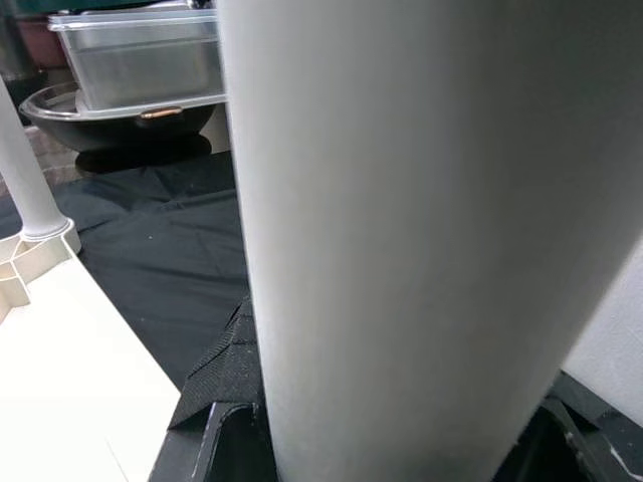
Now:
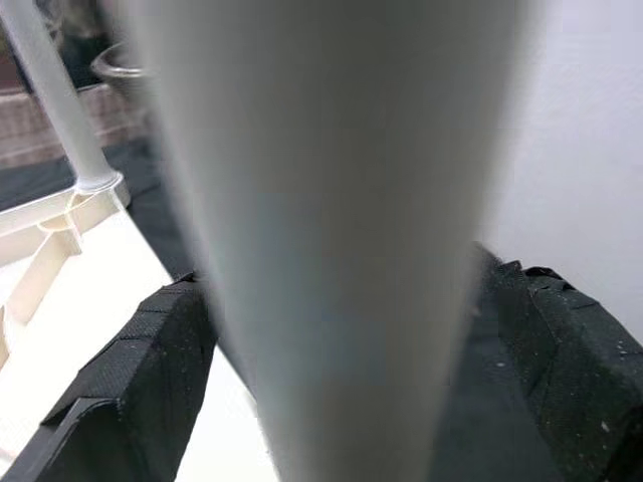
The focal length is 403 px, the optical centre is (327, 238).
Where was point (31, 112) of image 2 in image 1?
out of view
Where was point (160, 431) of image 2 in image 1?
on the gripper
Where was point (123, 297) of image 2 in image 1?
[86, 345]
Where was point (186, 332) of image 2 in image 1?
on the gripper
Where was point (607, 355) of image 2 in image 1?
on the gripper
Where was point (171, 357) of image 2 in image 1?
on the gripper
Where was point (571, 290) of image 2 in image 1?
on the gripper
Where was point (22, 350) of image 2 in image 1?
out of view
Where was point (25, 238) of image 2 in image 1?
out of view
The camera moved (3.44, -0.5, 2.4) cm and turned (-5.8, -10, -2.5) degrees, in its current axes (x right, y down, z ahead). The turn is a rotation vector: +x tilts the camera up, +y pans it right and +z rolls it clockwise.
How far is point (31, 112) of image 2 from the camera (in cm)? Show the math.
Same point in image 1: out of view, so can't triangulate
Depth: about 81.9 cm
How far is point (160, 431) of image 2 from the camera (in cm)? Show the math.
Same point in image 1: it moves with the camera, so can't triangulate
Depth: about 6.8 cm
